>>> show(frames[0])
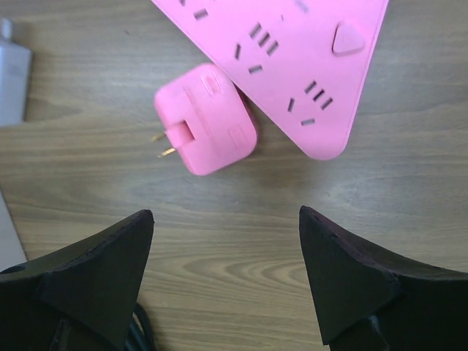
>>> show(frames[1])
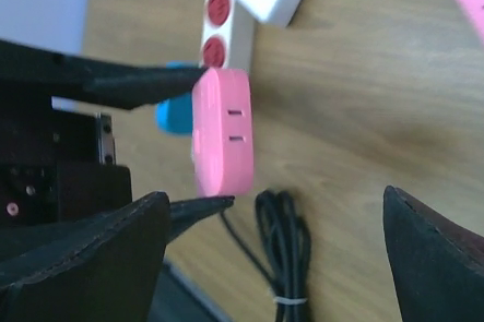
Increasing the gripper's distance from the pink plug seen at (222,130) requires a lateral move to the right.
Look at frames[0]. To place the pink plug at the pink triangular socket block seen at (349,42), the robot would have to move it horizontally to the right in the image.
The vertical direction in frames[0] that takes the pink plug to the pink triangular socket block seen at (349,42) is up.
